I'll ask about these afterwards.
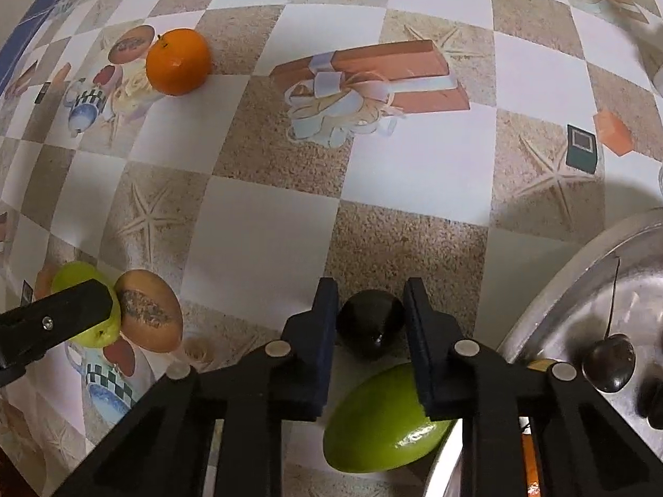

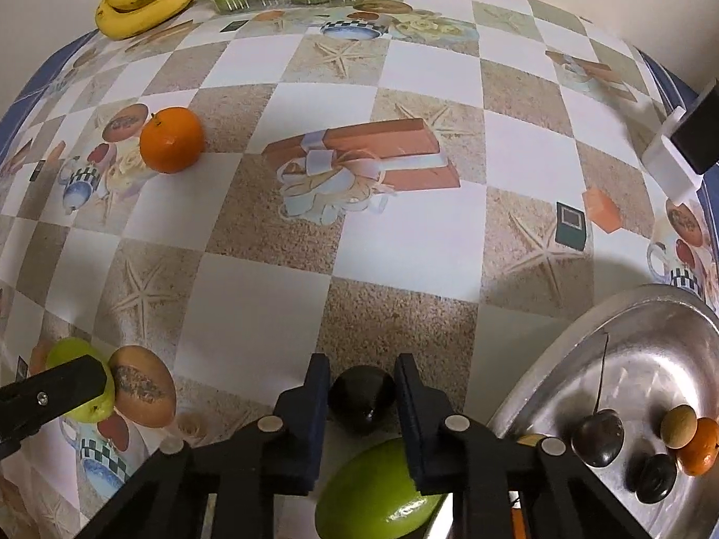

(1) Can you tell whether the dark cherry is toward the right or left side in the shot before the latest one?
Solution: right
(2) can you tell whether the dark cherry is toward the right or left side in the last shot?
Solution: right
